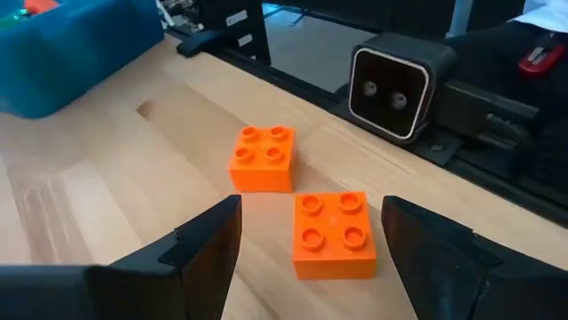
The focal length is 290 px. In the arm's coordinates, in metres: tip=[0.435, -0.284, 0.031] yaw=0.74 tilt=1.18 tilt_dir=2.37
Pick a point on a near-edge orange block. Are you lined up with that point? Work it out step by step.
Near-edge orange block: at (334, 252)
Where the gripper would land, going straight down: (315, 228)
Offset right in the picture ≈ 0.007 m
Offset up in the picture ≈ -0.009 m
Picture right, in the arm's axes = (cos(yaw), sin(yaw)) = (cos(0.74), sin(0.74)) = (0.738, 0.674)
Picture up, in the arm's axes = (-sin(yaw), cos(yaw)) = (-0.674, 0.738)
Move = offset right × picture right + offset up × picture up = 0.007 × (0.738, 0.674) + (-0.009) × (-0.674, 0.738) = (0.011, -0.002) m
Goal = tip + move = (0.435, -0.284) + (0.011, -0.002) = (0.446, -0.286) m
Length of the move = √(0.011² + (-0.002)²) = 0.011 m
Lined up (within 0.02 m)? 0.011 < 0.02, so yes
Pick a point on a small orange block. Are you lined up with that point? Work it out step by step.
Small orange block: at (263, 155)
Where the gripper would land, going straight down: (315, 228)
Offset right in the picture ≈ -0.023 m
Offset up in the picture ≈ 0.047 m
Picture right, in the arm's axes = (cos(yaw), sin(yaw)) = (cos(0.74), sin(0.74)) = (0.738, 0.674)
Picture up, in the arm's axes = (-sin(yaw), cos(yaw)) = (-0.674, 0.738)
Move = offset right × picture right + offset up × picture up = -0.023 × (0.738, 0.674) + 0.047 × (-0.674, 0.738) = (-0.049, 0.019) m
Goal = tip + move = (0.435, -0.284) + (-0.049, 0.019) = (0.386, -0.265) m
Length of the move = √((-0.049)² + 0.019²) = 0.053 m
Lined up (within 0.02 m)? 0.053 ≥ 0.02, so no
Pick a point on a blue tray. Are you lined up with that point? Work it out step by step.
Blue tray: at (75, 43)
Where the gripper would land, going straight down: (315, 228)
Offset right in the picture ≈ -0.189 m
Offset up in the picture ≈ 0.180 m
Picture right, in the arm's axes = (cos(yaw), sin(yaw)) = (cos(0.74), sin(0.74)) = (0.738, 0.674)
Picture up, in the arm's axes = (-sin(yaw), cos(yaw)) = (-0.674, 0.738)
Move = offset right × picture right + offset up × picture up = -0.189 × (0.738, 0.674) + 0.180 × (-0.674, 0.738) = (-0.261, 0.005) m
Goal = tip + move = (0.435, -0.284) + (-0.261, 0.005) = (0.174, -0.279) m
Length of the move = √((-0.261)² + 0.005²) = 0.261 m
Lined up (within 0.02 m)? 0.261 ≥ 0.02, so no
